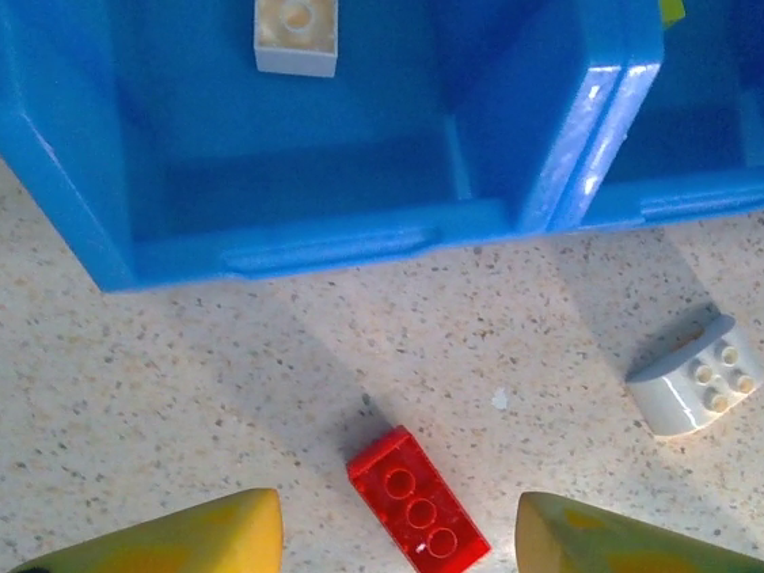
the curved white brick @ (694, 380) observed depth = 24cm.
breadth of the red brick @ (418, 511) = 3cm.
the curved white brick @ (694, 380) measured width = 3cm.
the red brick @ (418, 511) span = 7cm.
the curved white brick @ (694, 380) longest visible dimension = 6cm.
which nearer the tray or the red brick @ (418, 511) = The tray.
